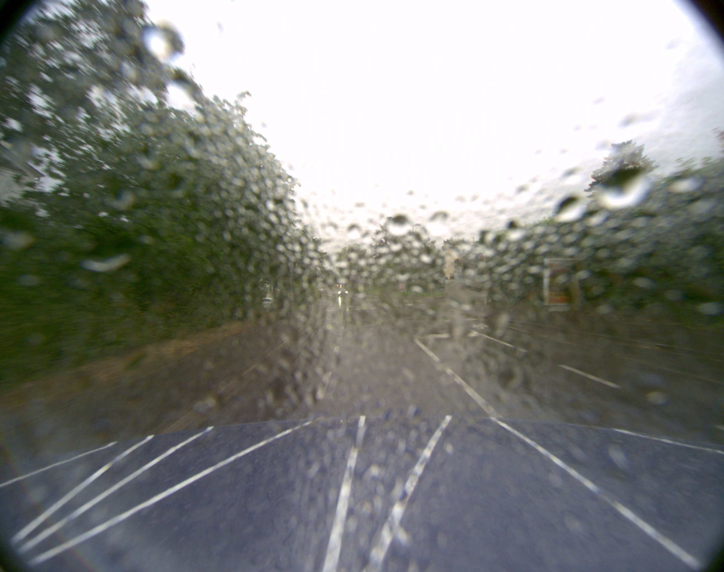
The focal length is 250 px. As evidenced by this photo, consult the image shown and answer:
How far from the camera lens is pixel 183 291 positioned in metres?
5.99

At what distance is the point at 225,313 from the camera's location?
8684 mm

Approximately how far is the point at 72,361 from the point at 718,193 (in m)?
13.9

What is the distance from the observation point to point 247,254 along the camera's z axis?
31.1 ft

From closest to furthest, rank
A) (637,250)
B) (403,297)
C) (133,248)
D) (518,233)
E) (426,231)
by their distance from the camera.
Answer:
(133,248), (637,250), (518,233), (403,297), (426,231)

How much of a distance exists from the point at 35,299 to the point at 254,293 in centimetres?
565

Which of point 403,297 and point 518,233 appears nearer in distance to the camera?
point 518,233

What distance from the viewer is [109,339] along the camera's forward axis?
441cm

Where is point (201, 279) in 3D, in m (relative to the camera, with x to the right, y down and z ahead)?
(-3.83, -0.23, 6.01)

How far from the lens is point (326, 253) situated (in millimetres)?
50878

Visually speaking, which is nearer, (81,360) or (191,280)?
(81,360)

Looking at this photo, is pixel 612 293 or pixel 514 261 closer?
pixel 612 293

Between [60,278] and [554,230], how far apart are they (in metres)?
14.8

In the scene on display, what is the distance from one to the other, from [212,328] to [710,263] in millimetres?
13243

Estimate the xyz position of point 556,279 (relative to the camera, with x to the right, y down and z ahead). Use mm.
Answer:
(7578, -377, 9998)

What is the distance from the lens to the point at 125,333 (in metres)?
4.78

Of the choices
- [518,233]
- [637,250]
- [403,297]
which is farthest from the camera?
[403,297]

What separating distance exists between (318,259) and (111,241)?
45.5 metres

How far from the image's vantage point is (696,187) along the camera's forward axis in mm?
6370

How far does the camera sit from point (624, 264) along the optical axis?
8.11 m

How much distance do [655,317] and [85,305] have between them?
14.0 metres

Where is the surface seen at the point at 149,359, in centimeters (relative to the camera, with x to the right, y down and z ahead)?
(-423, 139, 503)

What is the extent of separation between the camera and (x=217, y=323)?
7.94 meters
